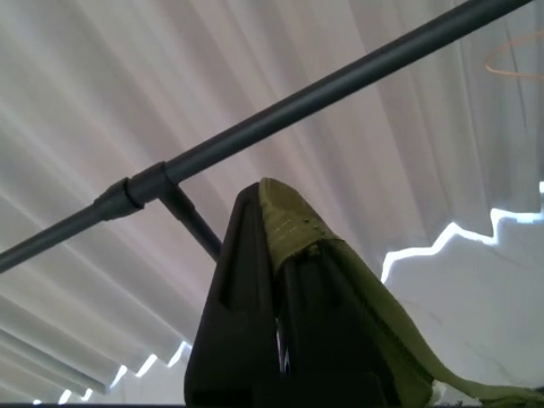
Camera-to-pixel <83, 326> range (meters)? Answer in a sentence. Pixel <83, 326> sits 1.40m from the camera.
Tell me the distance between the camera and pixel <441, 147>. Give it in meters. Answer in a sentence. The depth of pixel <441, 147> is 1.21m.
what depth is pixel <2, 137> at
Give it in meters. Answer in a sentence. Relative to the camera, pixel <2, 137> sits at a depth of 0.86m.
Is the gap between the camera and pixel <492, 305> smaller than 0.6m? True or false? false
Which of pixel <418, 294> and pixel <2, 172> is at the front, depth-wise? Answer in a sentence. Of pixel <418, 294> and pixel <2, 172>, nearest the camera position is pixel <2, 172>.
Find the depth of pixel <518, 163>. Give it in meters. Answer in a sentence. By my estimate, pixel <518, 163> is 1.27m from the camera.
